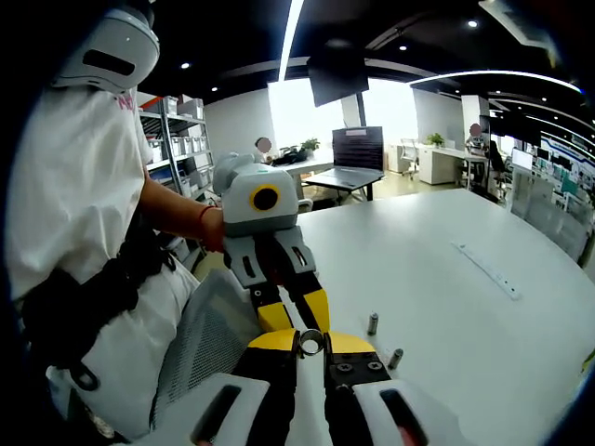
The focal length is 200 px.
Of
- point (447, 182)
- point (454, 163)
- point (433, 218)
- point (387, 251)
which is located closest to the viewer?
point (387, 251)

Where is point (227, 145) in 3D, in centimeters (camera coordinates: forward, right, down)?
(371.5, -171.4, -202.3)

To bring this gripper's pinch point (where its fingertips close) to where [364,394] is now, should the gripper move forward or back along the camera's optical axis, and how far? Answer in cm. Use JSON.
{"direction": "back", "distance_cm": 7.5}

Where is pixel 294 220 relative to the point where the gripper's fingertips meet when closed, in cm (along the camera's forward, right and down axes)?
(8.0, -1.6, -8.0)

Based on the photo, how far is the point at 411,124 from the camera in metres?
3.839

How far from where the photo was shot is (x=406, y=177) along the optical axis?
3848mm

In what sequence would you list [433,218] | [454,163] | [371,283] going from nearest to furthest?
[371,283], [433,218], [454,163]

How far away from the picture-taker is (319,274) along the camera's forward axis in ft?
1.638

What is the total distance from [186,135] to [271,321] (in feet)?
11.801

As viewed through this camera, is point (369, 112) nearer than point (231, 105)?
No

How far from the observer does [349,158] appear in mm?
996

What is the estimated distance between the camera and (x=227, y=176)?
172mm

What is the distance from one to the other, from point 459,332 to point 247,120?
177.79 inches

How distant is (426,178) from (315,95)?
128.44 inches

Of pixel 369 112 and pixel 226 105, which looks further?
pixel 369 112

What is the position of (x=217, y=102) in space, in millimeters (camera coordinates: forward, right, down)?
(3241, -1945, -2968)

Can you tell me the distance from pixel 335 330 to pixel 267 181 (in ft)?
1.000

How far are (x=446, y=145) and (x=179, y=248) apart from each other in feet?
17.681

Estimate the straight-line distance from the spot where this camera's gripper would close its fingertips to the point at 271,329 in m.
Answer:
0.031

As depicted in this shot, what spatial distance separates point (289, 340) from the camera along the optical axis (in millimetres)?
93

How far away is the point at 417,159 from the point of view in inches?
138.98

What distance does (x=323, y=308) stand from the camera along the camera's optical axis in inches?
5.92

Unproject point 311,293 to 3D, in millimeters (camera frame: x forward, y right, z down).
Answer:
(158, 5, 45)

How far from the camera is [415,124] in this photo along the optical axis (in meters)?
3.824

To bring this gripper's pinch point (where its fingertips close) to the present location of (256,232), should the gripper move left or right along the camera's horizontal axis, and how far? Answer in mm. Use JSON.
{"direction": "left", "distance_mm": 54}

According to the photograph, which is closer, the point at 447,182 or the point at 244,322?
the point at 244,322

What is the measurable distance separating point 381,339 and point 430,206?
700 mm
